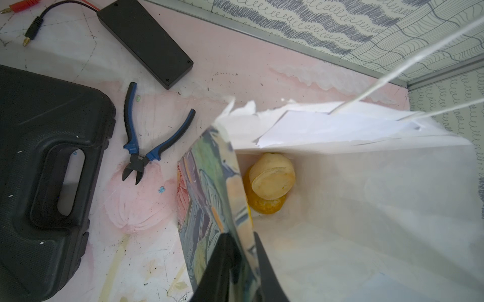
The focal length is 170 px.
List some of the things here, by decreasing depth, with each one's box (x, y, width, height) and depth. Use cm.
yellow round object: [243, 171, 43, 43]; 29.0 cm
black rectangular battery pack: [97, 0, 96, 89]; 27.8 cm
beige round object: [249, 153, 46, 47]; 26.2 cm
blue handled cutting pliers: [122, 82, 73, 102]; 26.2 cm

